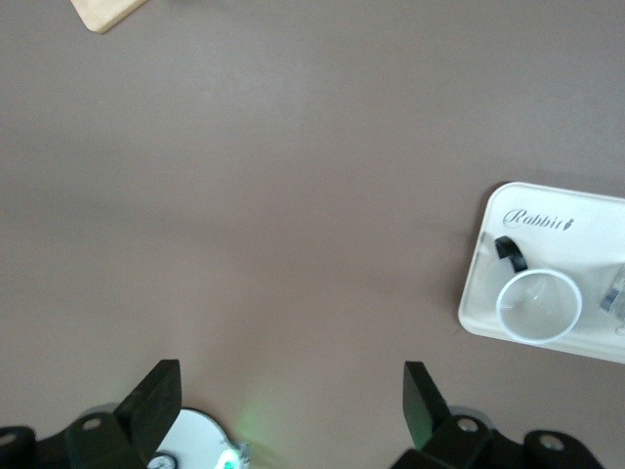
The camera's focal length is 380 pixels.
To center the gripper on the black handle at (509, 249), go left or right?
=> Right, no doubt.
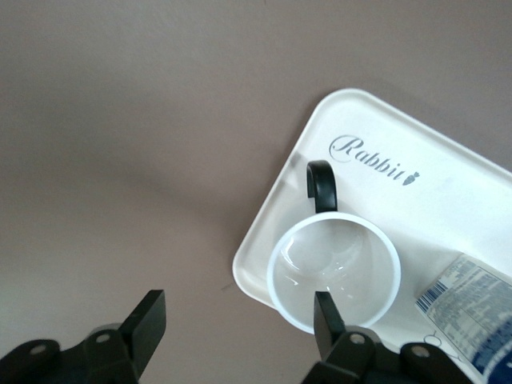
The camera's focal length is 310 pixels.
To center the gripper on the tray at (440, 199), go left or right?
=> Right, no doubt.
